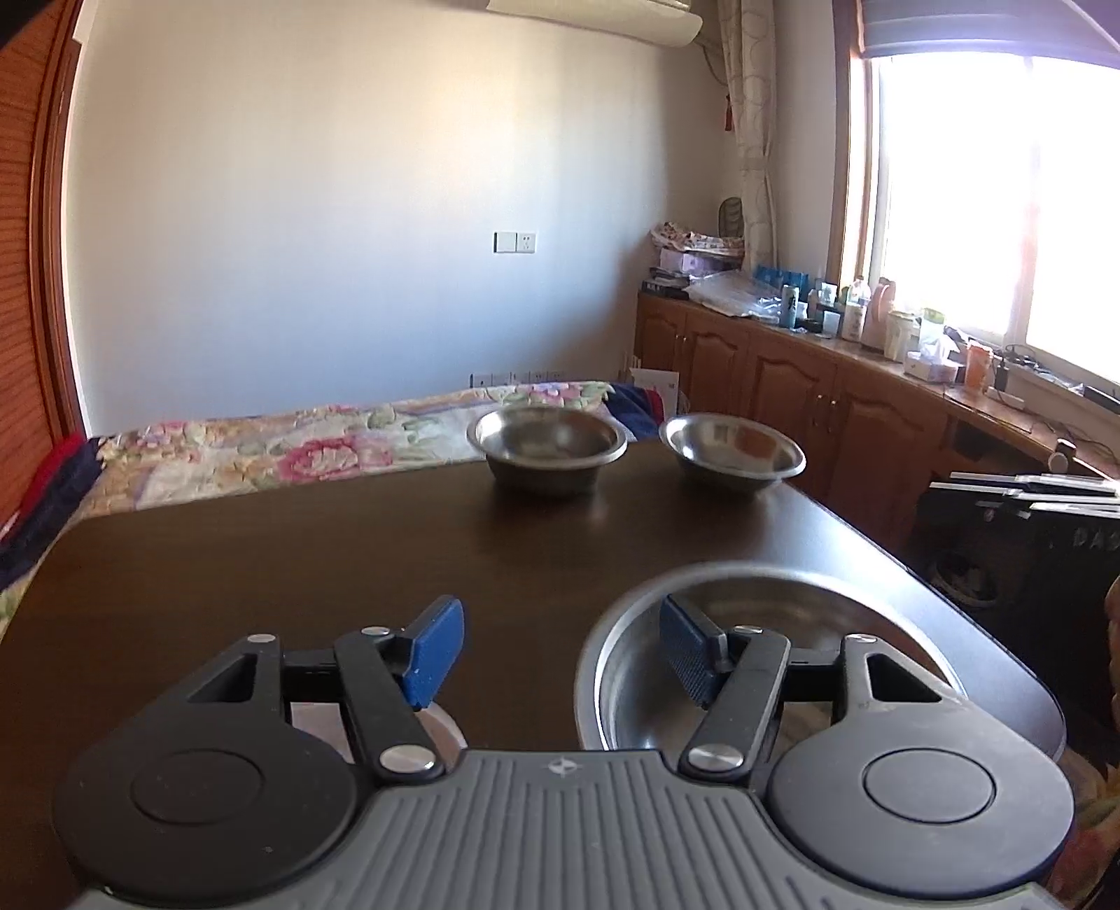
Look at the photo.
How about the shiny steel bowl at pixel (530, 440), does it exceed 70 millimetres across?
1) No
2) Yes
2
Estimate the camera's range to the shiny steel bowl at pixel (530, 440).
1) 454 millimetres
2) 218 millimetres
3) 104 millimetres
1
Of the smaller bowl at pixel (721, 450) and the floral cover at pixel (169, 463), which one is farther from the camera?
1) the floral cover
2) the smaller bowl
1
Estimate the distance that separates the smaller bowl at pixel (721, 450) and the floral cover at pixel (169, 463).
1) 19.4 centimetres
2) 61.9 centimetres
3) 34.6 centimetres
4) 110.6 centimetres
4
